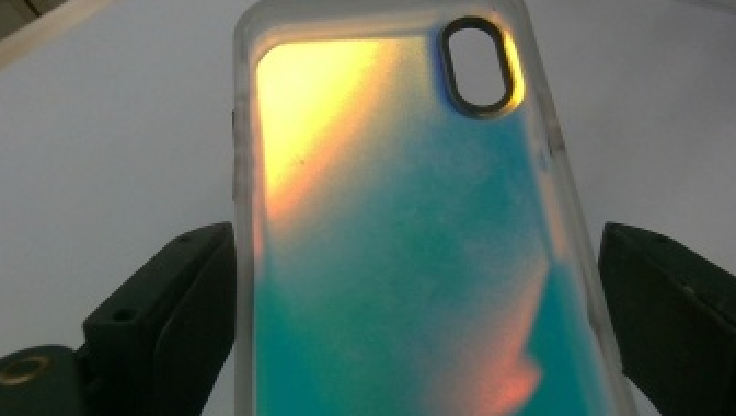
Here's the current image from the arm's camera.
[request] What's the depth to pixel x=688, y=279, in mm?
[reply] 66 mm
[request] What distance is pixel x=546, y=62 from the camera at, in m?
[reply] 0.219 m
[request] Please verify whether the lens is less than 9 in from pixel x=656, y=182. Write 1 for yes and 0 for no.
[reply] 1
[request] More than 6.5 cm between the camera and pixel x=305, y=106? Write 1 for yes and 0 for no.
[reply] 1
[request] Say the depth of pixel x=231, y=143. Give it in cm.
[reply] 22.6 cm
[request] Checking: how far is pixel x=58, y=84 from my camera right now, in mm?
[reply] 285 mm
